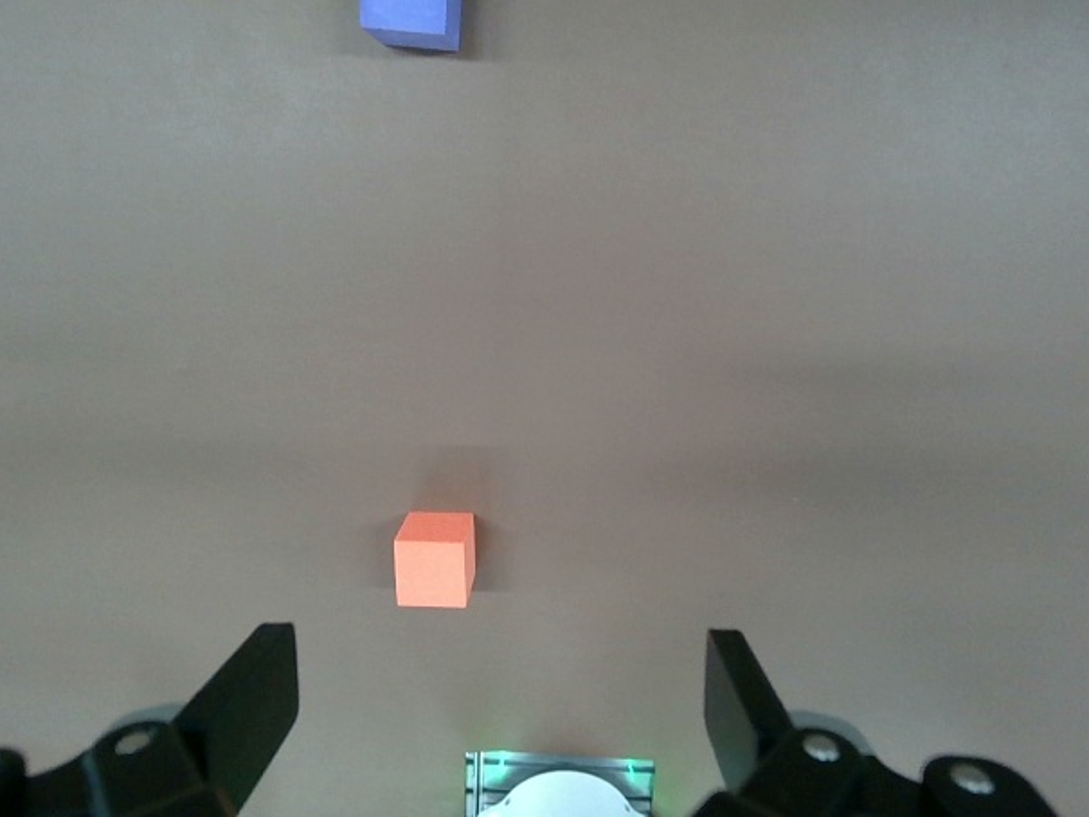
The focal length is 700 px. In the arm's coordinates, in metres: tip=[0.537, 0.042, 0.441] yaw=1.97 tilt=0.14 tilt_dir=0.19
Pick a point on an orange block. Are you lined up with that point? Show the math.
Orange block: at (434, 551)
Spot straight below the gripper: (550, 327)
Error right in the image ≈ -0.099 m
Error up in the image ≈ -0.180 m
Image right, in the arm's axes = (cos(yaw), sin(yaw)) = (cos(1.97), sin(1.97)) = (-0.389, 0.921)
Image up, in the arm's axes = (-sin(yaw), cos(yaw)) = (-0.921, -0.389)
Move = error right × image right + error up × image up = -0.099 × (-0.389, 0.921) + (-0.180) × (-0.921, -0.389) = (0.204, -0.021) m
Goal = tip + move = (0.537, 0.042) + (0.204, -0.021) = (0.741, 0.021) m
Distance to move = √(0.204² + (-0.021)²) = 0.205 m
Lined up (within 0.02 m)? 0.205 ≥ 0.02, so no
